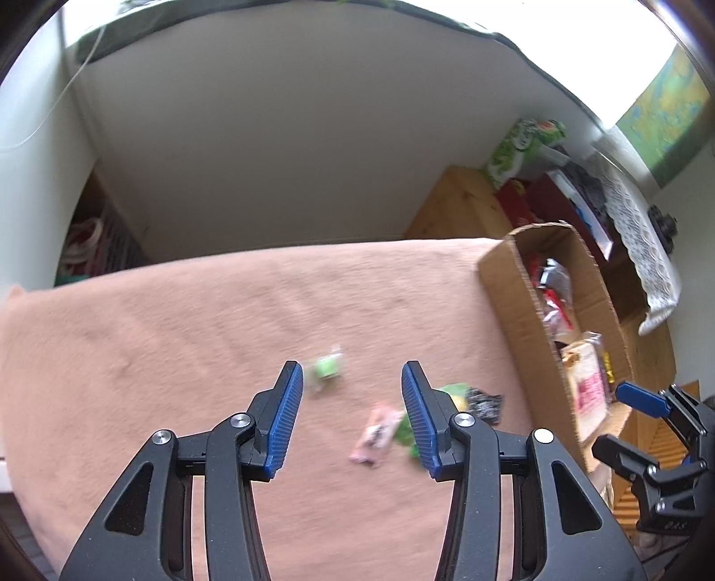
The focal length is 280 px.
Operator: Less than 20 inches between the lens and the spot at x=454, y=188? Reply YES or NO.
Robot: NO
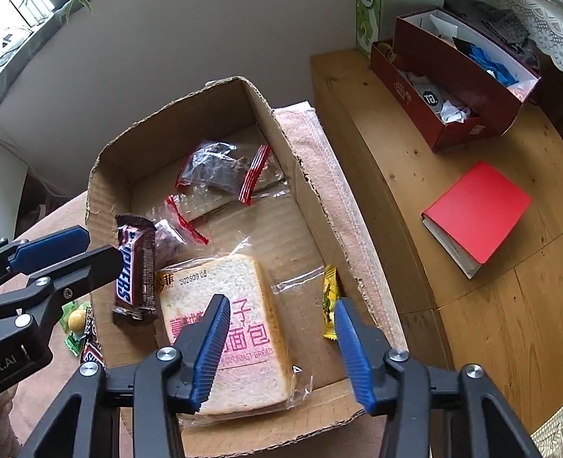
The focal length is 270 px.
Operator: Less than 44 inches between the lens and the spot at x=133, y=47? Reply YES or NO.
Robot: YES
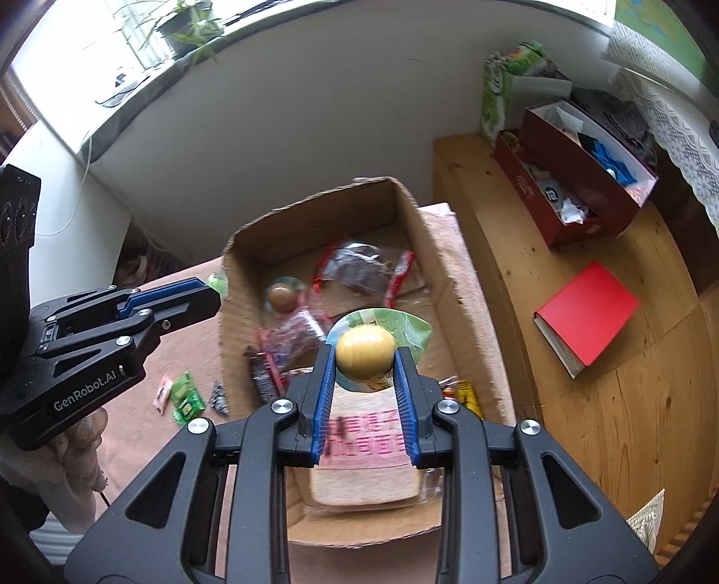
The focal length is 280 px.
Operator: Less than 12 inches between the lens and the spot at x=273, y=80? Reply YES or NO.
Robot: NO
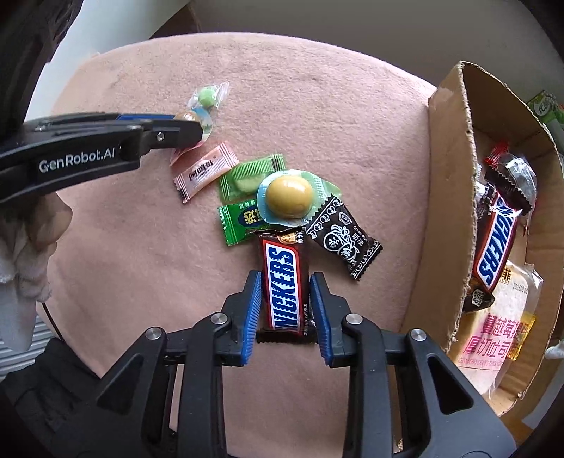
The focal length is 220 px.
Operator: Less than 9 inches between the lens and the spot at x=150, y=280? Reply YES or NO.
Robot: YES
